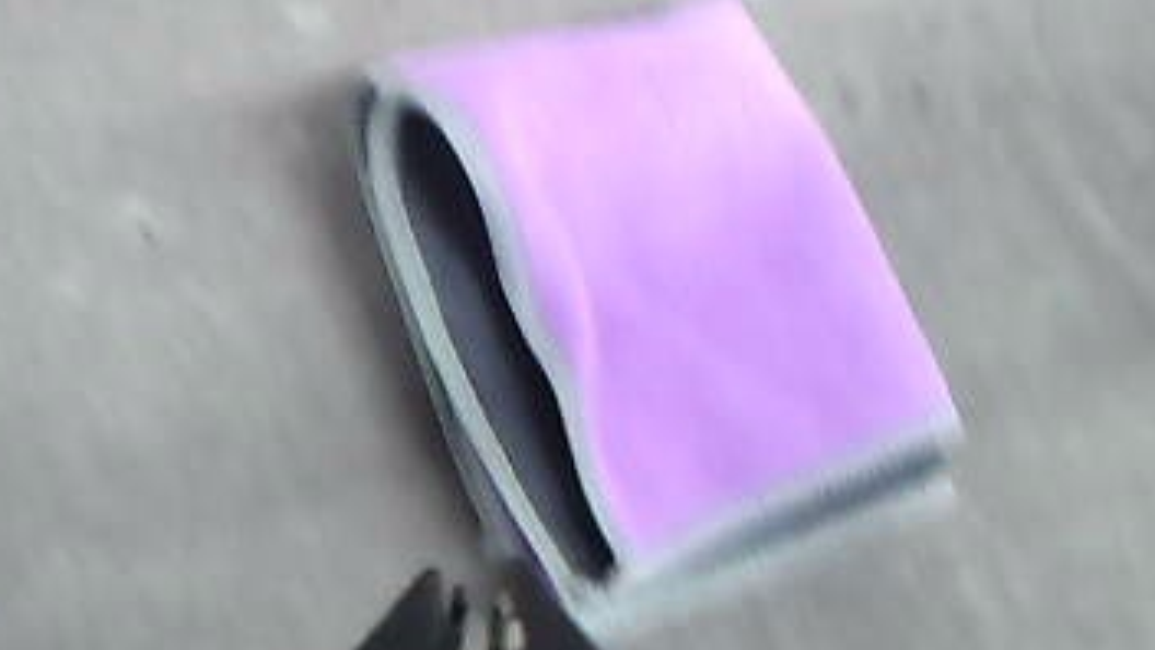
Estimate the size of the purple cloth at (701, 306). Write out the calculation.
Actual size: about 12.3 cm
Edges: (563, 31), (799, 500)
Size in pixels = sqrt((799 - 563)^2 + (500 - 31)^2) = 525 px
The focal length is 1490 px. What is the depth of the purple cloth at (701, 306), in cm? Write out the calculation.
Depth = focal length * actual size / size in pixels = 1490 * 12.3 / 525 = 34.9 cm
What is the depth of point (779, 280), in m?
0.36
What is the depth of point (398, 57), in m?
0.36
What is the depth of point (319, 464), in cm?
31.2
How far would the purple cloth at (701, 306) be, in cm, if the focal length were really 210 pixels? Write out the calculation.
Depth = focal length * actual size / size in pixels = 210 * 12.3 / 525 = 4.9 cm
